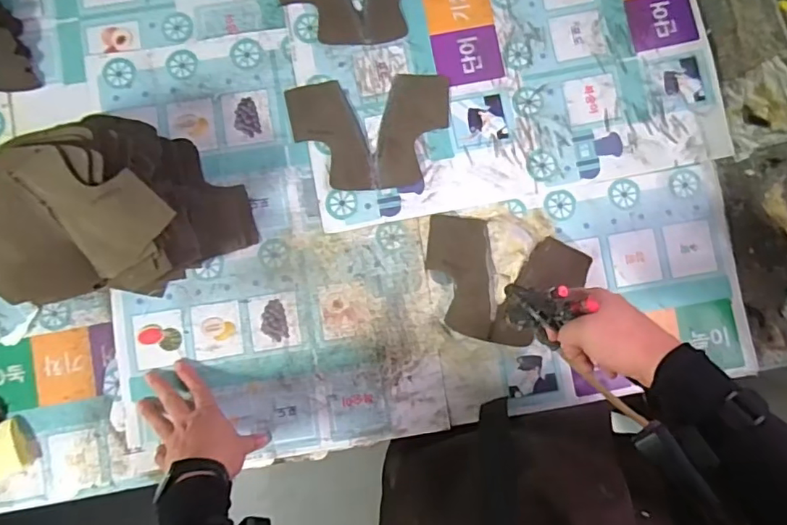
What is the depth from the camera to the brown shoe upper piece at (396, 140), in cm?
65.3
